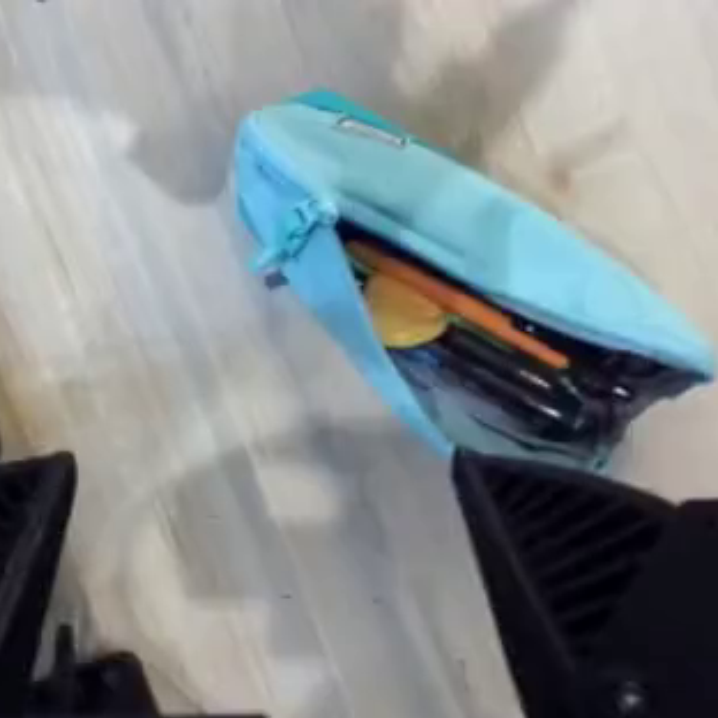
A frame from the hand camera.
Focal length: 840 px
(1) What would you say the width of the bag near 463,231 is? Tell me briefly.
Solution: Best guess: 4.1 inches.
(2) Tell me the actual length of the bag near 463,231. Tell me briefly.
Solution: around 8.7 inches
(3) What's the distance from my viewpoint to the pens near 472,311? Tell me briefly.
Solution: Around 15.0 inches.
